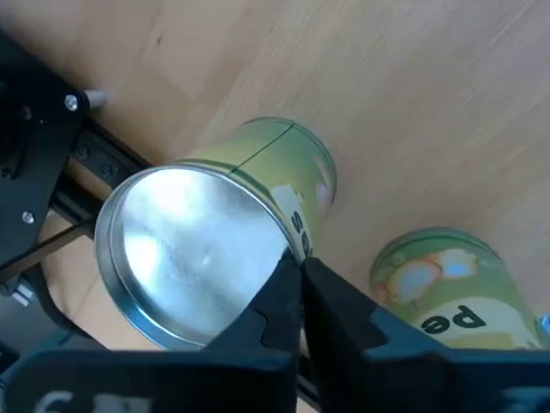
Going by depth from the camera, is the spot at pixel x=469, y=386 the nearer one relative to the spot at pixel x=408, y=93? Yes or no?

yes

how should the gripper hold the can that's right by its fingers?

gently around its sides

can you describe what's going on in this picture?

a dark gripper is reaching toward a green can with a shiny metal end, over a light wood surface. another green can with a picture on its label is off to the right, and some black hardware with metal bolts is on the left.

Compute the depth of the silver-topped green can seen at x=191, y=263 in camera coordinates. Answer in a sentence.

The z-distance from the camera to the silver-topped green can seen at x=191, y=263 is 13.7 cm.

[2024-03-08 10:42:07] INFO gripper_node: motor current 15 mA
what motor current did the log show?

15 mA

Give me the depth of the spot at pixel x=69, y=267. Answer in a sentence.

The scene depth at the spot at pixel x=69, y=267 is 31.7 cm.

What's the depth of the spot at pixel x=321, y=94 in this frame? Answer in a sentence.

The spot at pixel x=321, y=94 appears at a camera distance of 18.1 cm.

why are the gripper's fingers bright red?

they aren't red, they're black or very dark.

